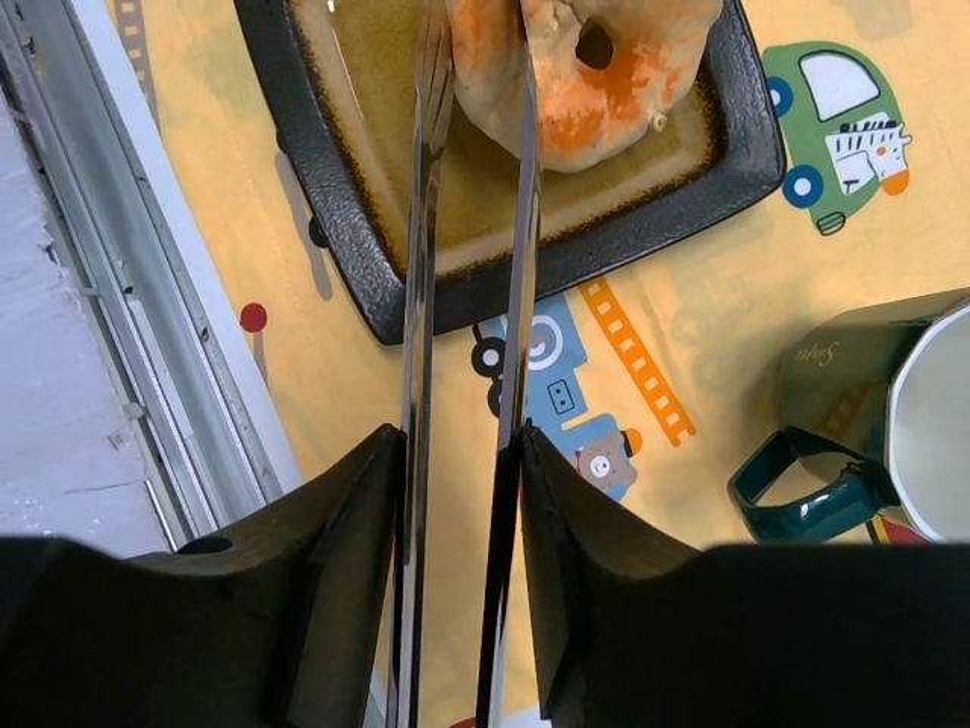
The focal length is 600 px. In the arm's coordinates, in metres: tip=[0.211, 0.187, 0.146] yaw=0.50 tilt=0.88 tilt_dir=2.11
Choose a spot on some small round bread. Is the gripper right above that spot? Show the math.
Small round bread: at (597, 112)
Spot straight below the gripper: (485, 405)
Error right in the picture ≈ 0.042 m
Error up in the picture ≈ 0.107 m
Picture right, in the arm's axes = (cos(yaw), sin(yaw)) = (cos(0.50), sin(0.50)) = (0.878, 0.479)
Picture up, in the arm's axes = (-sin(yaw), cos(yaw)) = (-0.479, 0.878)
Move = error right × picture right + error up × picture up = 0.042 × (0.878, 0.479) + 0.107 × (-0.479, 0.878) = (-0.014, 0.114) m
Target = tip + move = (0.211, 0.187) + (-0.014, 0.114) = (0.197, 0.301) m
Distance to move = √((-0.014)² + 0.114²) = 0.115 m
Lined up (within 0.02 m)? 0.115 ≥ 0.02, so no
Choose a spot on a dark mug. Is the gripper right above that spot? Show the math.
Dark mug: at (873, 387)
Spot straight below the gripper: (485, 405)
Error right in the picture ≈ 0.122 m
Error up in the picture ≈ 0.012 m
Picture right, in the arm's axes = (cos(yaw), sin(yaw)) = (cos(0.50), sin(0.50)) = (0.878, 0.479)
Picture up, in the arm's axes = (-sin(yaw), cos(yaw)) = (-0.479, 0.878)
Move = error right × picture right + error up × picture up = 0.122 × (0.878, 0.479) + 0.012 × (-0.479, 0.878) = (0.101, 0.069) m
Target = tip + move = (0.211, 0.187) + (0.101, 0.069) = (0.312, 0.256) m
Distance to move = √(0.101² + 0.069²) = 0.122 m
Lined up (within 0.02 m)? 0.122 ≥ 0.02, so no
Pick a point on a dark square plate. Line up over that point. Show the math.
Dark square plate: at (331, 59)
Spot straight below the gripper: (485, 405)
Error right in the picture ≈ -0.070 m
Error up in the picture ≈ 0.157 m
Picture right, in the arm's axes = (cos(yaw), sin(yaw)) = (cos(0.50), sin(0.50)) = (0.878, 0.479)
Picture up, in the arm's axes = (-sin(yaw), cos(yaw)) = (-0.479, 0.878)
Move = error right × picture right + error up × picture up = -0.070 × (0.878, 0.479) + 0.157 × (-0.479, 0.878) = (-0.137, 0.104) m
Target = tip + move = (0.211, 0.187) + (-0.137, 0.104) = (0.074, 0.291) m
Distance to move = √((-0.137)² + 0.104²) = 0.172 m
Lined up to begin with (within 0.02 m)? 0.172 ≥ 0.02, so no
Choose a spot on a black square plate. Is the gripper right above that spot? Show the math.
Black square plate: at (743, 170)
Spot straight below the gripper: (485, 405)
Error right in the picture ≈ 0.109 m
Error up in the picture ≈ 0.101 m
Picture right, in the arm's axes = (cos(yaw), sin(yaw)) = (cos(0.50), sin(0.50)) = (0.878, 0.479)
Picture up, in the arm's axes = (-sin(yaw), cos(yaw)) = (-0.479, 0.878)
Move = error right × picture right + error up × picture up = 0.109 × (0.878, 0.479) + 0.101 × (-0.479, 0.878) = (0.047, 0.141) m
Target = tip + move = (0.211, 0.187) + (0.047, 0.141) = (0.258, 0.328) m
Distance to move = √(0.047² + 0.141²) = 0.149 m
Lined up (within 0.02 m)? 0.149 ≥ 0.02, so no
